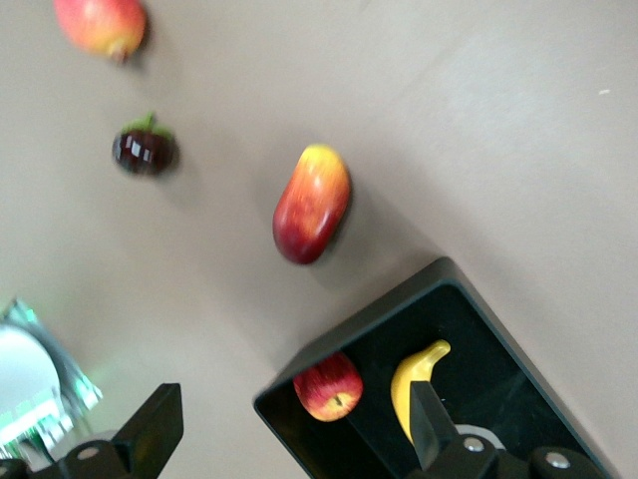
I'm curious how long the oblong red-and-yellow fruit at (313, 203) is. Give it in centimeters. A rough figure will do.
Looks like 11 centimeters.
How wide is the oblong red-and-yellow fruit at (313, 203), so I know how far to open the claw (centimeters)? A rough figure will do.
Around 6 centimeters, I'd say.
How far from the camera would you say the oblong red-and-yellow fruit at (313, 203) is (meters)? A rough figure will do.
Its depth is about 0.36 meters.
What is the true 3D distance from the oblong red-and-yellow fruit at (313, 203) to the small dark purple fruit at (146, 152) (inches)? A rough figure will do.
About 8 inches.
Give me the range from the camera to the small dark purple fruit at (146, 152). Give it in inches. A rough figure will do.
16 inches.
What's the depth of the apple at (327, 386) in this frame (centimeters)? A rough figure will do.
Somewhere near 41 centimeters.
